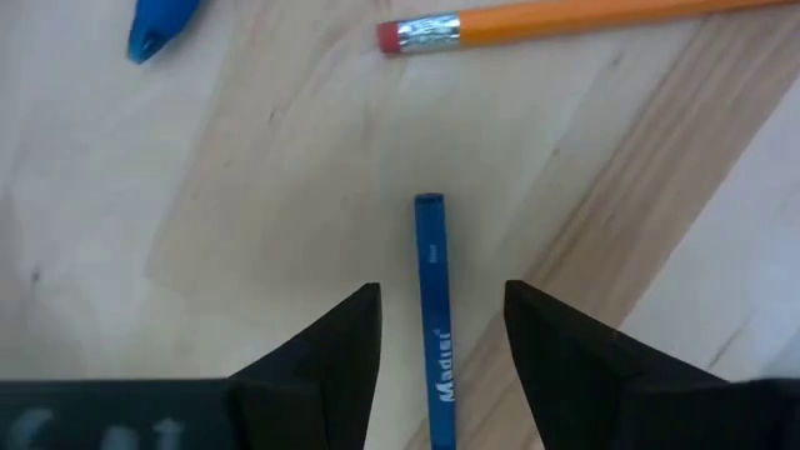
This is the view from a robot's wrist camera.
Q1. With the camera looking straight north, which compass direction, west or east, leads from the blue crayon seen at column 430, row 311 toward the pencil seen at column 564, row 19?
A1. east

Q2. Turning the camera which way, left or right, would fail to move the pencil seen at column 564, row 19 toward the centre of the frame?
A2. left

